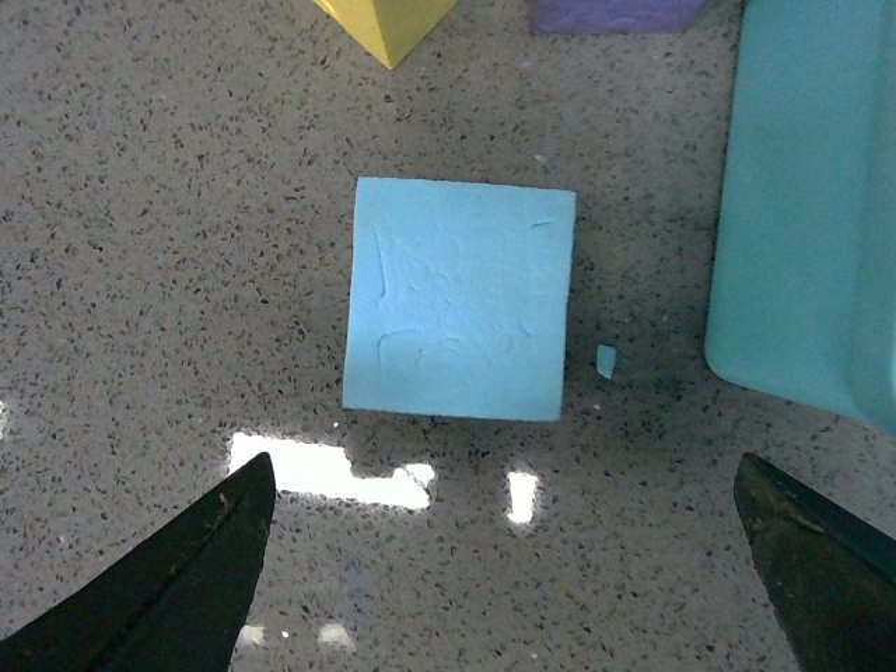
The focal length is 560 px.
**If a bug swapped left and right in a detector, which object would it wrongly call the left one, the purple block located at (546,21) or the yellow block located at (387,27)?**
The purple block

**Does moving the yellow block located at (387,27) a short way to the right in the image take it farther from the purple block located at (546,21)?**
No

